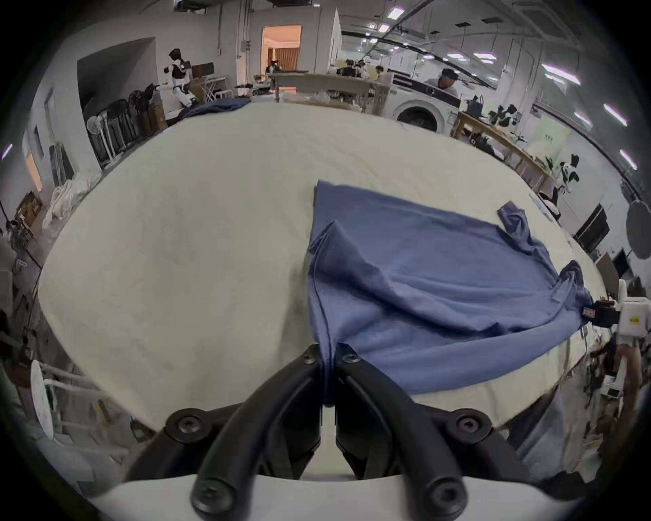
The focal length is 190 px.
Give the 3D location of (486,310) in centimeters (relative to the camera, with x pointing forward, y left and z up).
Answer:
(18.3, -20.1, -6.3)

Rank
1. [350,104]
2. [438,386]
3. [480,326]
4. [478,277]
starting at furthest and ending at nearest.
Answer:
[350,104] > [478,277] > [480,326] > [438,386]

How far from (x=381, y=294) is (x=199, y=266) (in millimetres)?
194

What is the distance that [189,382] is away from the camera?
121 millimetres

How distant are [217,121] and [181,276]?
632mm

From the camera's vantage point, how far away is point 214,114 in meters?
0.554

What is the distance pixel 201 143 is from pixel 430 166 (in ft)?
1.991

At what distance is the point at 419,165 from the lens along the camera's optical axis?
0.420m

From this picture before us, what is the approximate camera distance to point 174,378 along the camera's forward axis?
119 millimetres

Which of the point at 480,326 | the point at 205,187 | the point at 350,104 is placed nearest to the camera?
the point at 480,326

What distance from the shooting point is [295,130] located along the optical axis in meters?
0.453

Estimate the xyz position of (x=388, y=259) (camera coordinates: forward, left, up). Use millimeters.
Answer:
(207, -69, 2)

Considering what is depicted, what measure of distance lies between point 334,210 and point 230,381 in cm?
22.8

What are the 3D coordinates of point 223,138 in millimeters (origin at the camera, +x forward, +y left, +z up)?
(386, 263, 314)

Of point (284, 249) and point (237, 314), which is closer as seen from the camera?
point (237, 314)

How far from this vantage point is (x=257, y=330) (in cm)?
16.1

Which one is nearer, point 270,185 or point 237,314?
point 237,314

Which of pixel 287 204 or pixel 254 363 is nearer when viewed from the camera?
pixel 254 363

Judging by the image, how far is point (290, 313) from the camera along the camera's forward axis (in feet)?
0.574

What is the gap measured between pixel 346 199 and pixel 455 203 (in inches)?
10.43

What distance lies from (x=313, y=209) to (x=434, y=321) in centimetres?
20.4

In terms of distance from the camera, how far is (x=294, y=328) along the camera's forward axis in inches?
6.59

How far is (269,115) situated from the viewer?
0.545m
